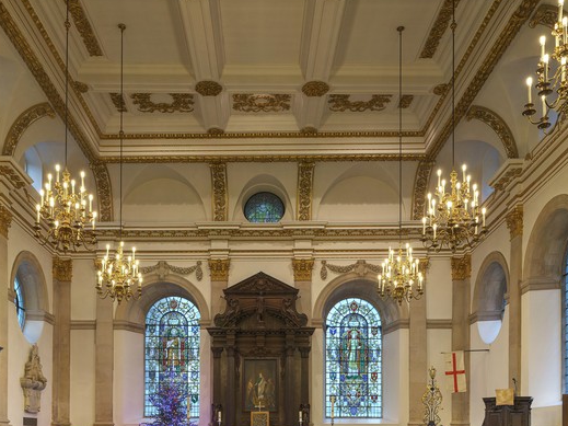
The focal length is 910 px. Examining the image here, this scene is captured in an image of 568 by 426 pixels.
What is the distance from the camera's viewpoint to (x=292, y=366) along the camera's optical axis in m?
23.8

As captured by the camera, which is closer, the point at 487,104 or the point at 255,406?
the point at 487,104

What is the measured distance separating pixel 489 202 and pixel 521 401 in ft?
19.0

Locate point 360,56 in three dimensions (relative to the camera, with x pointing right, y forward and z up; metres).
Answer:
(1.58, 19.03, 3.22)

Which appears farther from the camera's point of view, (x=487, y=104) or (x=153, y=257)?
(x=153, y=257)

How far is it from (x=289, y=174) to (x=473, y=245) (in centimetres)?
520

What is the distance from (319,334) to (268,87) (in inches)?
295

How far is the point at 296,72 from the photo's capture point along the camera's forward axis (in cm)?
1982

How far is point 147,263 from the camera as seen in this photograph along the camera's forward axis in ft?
81.3

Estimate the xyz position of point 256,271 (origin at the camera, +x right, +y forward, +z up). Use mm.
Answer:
(-748, 24627, -1585)

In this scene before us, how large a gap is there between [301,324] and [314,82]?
7.11m

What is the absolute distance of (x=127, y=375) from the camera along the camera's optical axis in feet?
80.2

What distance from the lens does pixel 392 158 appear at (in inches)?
927

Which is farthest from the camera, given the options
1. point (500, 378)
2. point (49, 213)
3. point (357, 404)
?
point (357, 404)

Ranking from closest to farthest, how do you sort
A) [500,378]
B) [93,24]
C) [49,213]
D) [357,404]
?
[49,213], [93,24], [500,378], [357,404]

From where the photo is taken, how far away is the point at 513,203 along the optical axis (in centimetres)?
1958

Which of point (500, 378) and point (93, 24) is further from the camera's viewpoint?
point (500, 378)

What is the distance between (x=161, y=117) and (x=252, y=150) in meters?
2.44

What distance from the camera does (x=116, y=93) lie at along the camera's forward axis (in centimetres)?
2109

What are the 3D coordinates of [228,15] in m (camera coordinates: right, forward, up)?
(-1.04, 17.03, 3.63)

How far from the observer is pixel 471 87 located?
60.9ft

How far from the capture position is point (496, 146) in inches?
802

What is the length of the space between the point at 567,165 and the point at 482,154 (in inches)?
271
